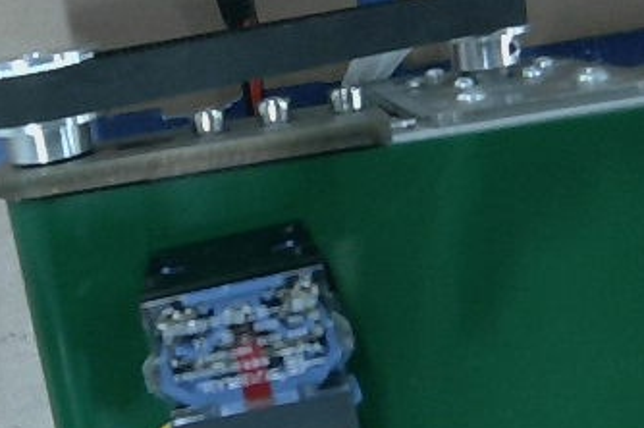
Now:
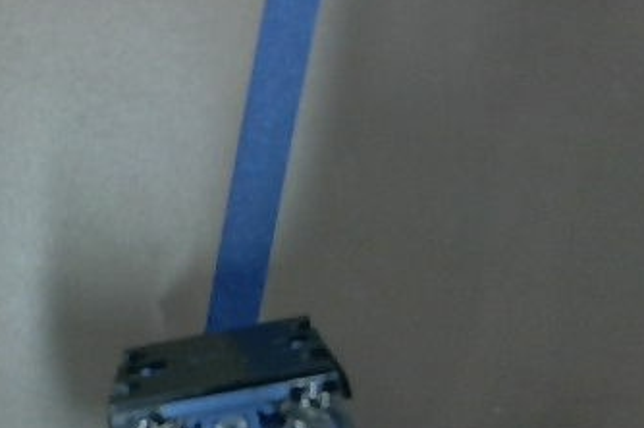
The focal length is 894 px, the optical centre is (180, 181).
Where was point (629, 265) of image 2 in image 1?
out of view
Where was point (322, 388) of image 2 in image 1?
moved
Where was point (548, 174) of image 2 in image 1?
out of view
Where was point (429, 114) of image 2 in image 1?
out of view
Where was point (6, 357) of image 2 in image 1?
out of view
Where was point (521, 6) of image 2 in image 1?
out of view
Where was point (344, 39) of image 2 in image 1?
out of view
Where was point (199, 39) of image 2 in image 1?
out of view
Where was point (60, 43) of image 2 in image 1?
out of view
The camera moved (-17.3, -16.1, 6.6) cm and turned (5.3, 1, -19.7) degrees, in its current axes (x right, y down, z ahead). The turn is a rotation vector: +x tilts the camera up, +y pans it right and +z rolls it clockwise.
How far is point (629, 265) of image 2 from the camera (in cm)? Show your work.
Same point in image 1: out of view, so can't triangulate
Depth ≈ 16.8 cm
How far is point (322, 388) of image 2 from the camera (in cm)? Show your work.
Same point in image 1: it moved, so can't triangulate
Depth ≈ 13.6 cm
